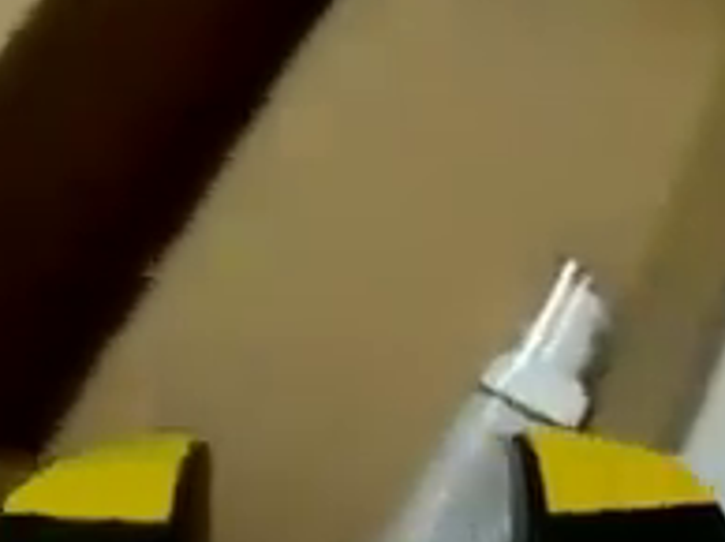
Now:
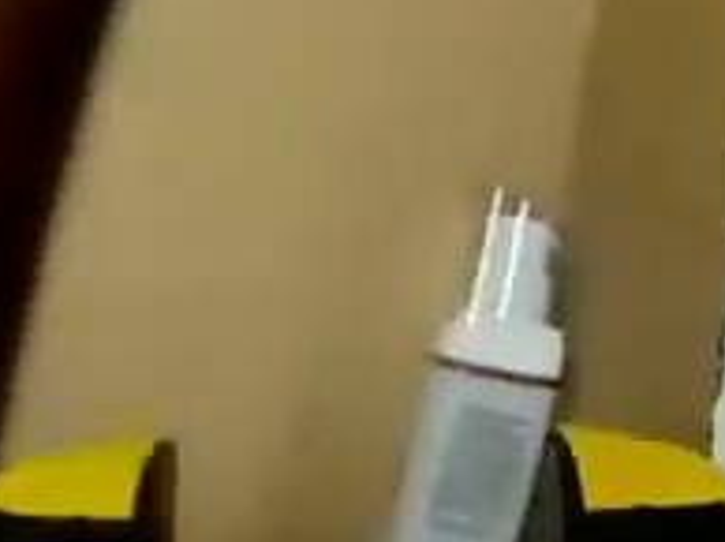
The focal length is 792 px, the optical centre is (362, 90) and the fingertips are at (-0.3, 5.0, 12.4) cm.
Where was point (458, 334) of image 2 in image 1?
[505, 370]
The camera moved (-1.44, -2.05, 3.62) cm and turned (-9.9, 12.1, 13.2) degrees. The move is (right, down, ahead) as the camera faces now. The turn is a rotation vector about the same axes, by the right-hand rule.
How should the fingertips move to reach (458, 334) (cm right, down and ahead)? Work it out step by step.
Match in image 1: (505, 370)
Lens distortion: noticeable, but triangulation still works here
Without the rotation = (505, 370) rotated by (9.9, -12.1, -13.2) degrees = (376, 202)
Shift in y = 202 - 334 = -132 px
Pixels from centre = 202 - 90 = 112 px
Depth = (focal length * move down - pixels from centre * move ahead) / shift = (792 * (-2.05) - 112 * 3.62) / (-132) = (-1623.6 - 405.44) / (-132) = -2029.04 / (-132) = 15.4 cm
Right of the camera ~ 1.9 cm
Down from the camera ~ 4.9 cm
From the fingertips = (right, down, depth) - fingertips = (1.9, 4.9, 15.4) - (-0.3, 5.0, 12.4) = (2.2, -0.1, 3.0) cm
If I closed now, would that point be between the fingertips? no
